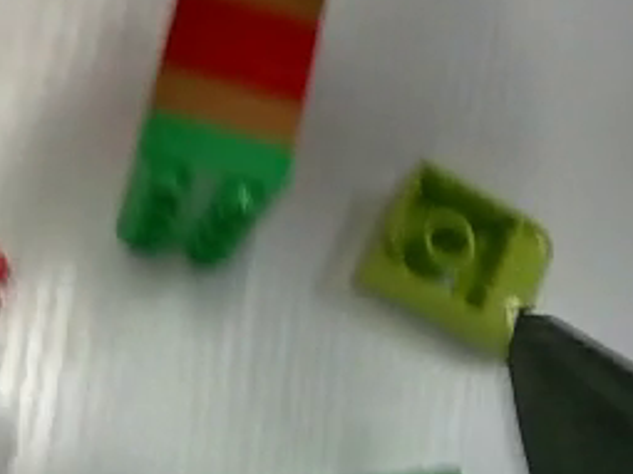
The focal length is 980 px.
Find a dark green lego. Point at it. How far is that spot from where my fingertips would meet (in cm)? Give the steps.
Where the fingertips would meet: at (240, 341), depth: about 14.9 cm
Dark green lego: at (202, 187), depth: about 20.2 cm
Forward = object depth - fingertip depth = 20.2 - 14.9 = 5.3 cm
Right of the fingertips: about -1.0 cm
Down from the fingertips: about -2.5 cm
Distance = sqrt(forward^2 + right^2 + down^2) = sqrt(5.3^2 + (-1.0)^2 + (-2.5)^2) = 5.9 cm
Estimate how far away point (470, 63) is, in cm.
28.5
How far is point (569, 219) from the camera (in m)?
0.279
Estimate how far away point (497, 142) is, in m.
0.280
